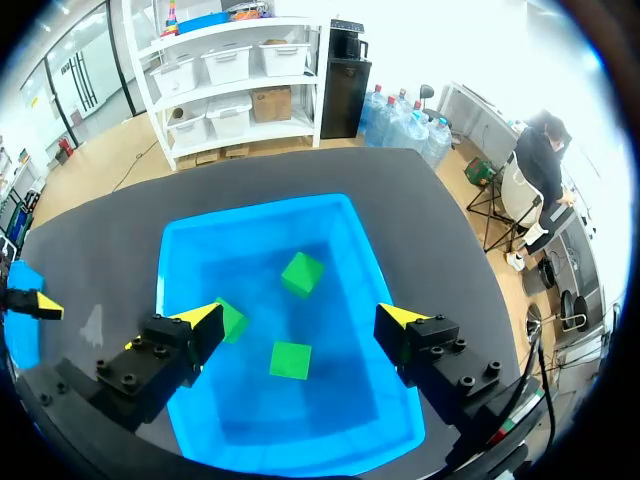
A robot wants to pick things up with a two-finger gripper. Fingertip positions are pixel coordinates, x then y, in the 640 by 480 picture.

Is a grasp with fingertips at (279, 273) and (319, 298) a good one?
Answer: Yes

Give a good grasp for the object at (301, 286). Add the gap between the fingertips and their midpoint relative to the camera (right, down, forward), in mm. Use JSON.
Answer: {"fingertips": [[280, 272], [321, 294]], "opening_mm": 46, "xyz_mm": [-6, 48, 203]}

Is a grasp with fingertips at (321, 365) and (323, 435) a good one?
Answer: No

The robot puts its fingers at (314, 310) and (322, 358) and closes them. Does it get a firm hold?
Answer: No

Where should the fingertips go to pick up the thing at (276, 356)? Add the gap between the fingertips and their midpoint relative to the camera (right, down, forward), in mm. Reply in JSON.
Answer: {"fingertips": [[263, 356], [320, 361]], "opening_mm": 52, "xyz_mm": [-14, 113, 165]}

